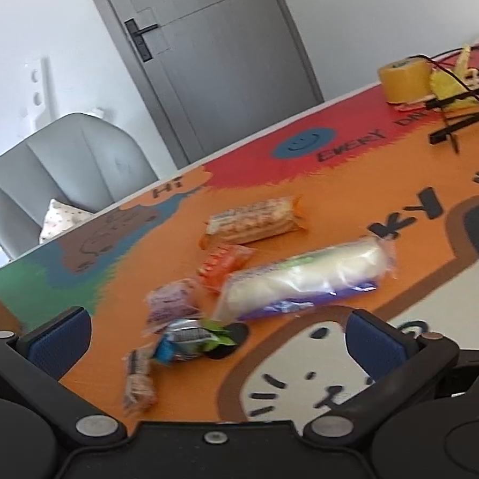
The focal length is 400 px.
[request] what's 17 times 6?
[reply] 17 times 6 is 102.
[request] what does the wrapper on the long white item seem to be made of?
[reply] clear plastic film
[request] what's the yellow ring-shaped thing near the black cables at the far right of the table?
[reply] It looks like a roll of yellow tape.
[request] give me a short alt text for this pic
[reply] Gripper over wrapped snacks on a painted table
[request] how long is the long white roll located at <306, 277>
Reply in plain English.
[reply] The object referred to as the long white roll located at <306, 277> is roughly 130 millimeters long.
